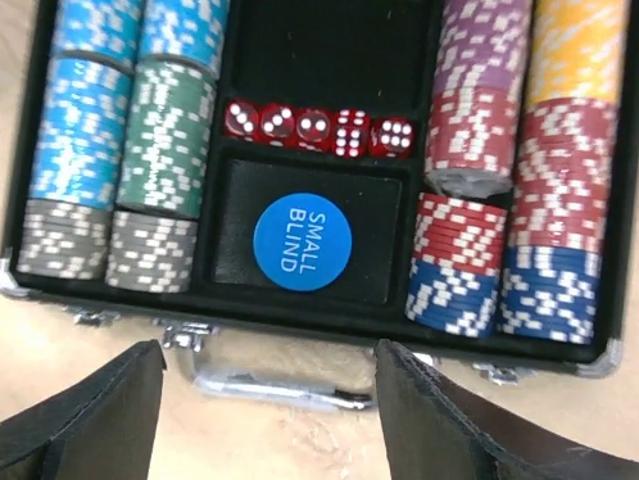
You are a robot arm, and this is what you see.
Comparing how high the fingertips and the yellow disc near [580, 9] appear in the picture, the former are lower.
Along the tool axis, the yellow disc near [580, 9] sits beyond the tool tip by 7 inches.
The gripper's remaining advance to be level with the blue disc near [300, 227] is 5 inches.
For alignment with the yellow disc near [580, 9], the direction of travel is right.
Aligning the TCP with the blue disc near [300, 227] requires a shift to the right.
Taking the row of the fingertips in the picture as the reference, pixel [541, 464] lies below it.
